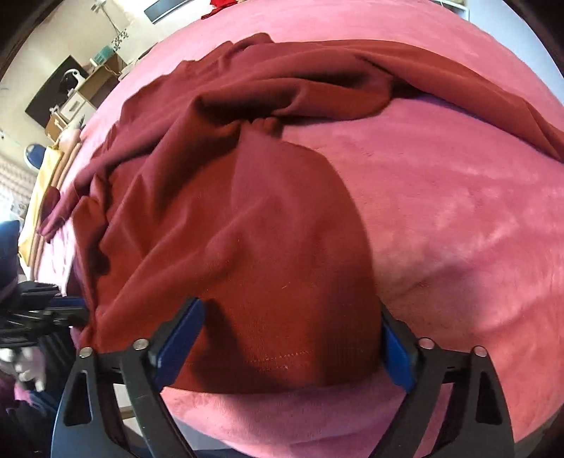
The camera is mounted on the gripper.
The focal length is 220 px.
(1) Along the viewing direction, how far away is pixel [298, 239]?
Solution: 10.2 centimetres
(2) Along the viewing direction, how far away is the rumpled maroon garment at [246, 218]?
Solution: 11.3 centimetres
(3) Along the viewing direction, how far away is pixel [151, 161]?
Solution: 13.3 centimetres
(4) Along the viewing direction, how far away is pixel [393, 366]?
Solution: 6.6 centimetres
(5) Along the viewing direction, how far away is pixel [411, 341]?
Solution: 6.5 centimetres
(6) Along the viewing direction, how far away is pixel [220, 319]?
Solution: 10.2 centimetres
